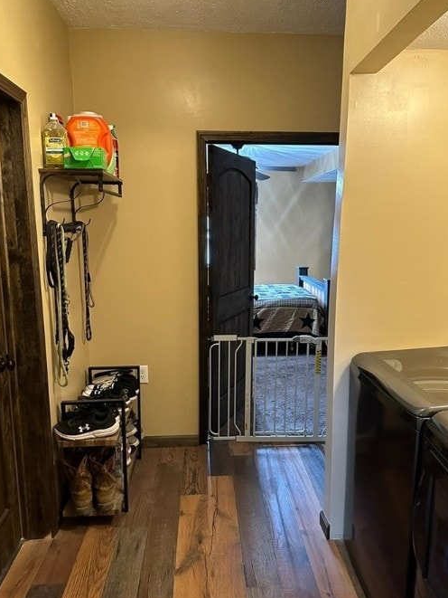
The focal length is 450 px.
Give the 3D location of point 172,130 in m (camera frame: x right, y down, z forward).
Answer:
(-0.31, -1.00, 2.74)

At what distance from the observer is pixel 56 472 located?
218cm

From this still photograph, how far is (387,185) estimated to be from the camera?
6.22ft

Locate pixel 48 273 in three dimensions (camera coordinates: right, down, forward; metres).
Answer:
(-0.81, -0.11, 2.10)

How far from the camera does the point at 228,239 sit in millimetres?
3127

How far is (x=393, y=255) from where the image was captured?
1.95 meters

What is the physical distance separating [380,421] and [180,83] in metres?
2.17

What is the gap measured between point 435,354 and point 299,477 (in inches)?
45.9

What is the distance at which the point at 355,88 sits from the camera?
1.82 meters

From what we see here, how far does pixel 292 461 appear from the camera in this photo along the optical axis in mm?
2803

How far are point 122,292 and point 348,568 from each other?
1928 mm

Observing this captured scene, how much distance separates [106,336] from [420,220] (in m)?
1.95

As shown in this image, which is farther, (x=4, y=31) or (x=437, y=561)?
(x=4, y=31)

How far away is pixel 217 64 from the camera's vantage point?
8.82 feet

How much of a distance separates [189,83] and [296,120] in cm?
67

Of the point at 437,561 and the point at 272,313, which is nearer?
the point at 437,561

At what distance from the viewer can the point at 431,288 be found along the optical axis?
6.50ft

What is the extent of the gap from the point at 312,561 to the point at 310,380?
7.60 ft

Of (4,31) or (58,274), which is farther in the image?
(58,274)

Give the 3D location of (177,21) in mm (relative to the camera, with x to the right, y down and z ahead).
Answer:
(-253, -1510, 2529)

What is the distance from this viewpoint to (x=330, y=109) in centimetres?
275

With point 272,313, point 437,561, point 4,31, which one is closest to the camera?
point 437,561

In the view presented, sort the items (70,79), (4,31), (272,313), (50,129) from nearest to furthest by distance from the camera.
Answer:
(4,31) < (50,129) < (70,79) < (272,313)
